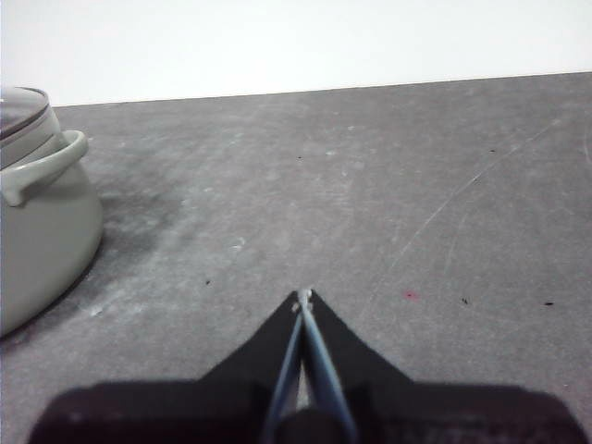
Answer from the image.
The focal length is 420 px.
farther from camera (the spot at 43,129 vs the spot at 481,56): the spot at 481,56
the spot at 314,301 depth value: 13.1 centimetres
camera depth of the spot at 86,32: 77.4 centimetres
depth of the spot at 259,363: 8.4 centimetres
